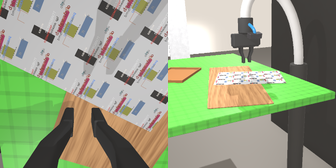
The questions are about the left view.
Which lies at a shorter distance from the camera: pixel x=62, y=167 or pixel x=92, y=66? -> pixel x=92, y=66
I want to know how far pixel x=0, y=27 is from the camera. No need to be exact. -> 14 centimeters
Can you tell how far pixel x=52, y=15 is from the camera? No need to be exact. -> 14 centimeters
Does pixel x=39, y=125 lie beyond 8.7 centimeters of the camera? True or false? -> true
I want to know how far pixel x=138, y=11 is from the camera. No need to be exact. -> 15 centimeters
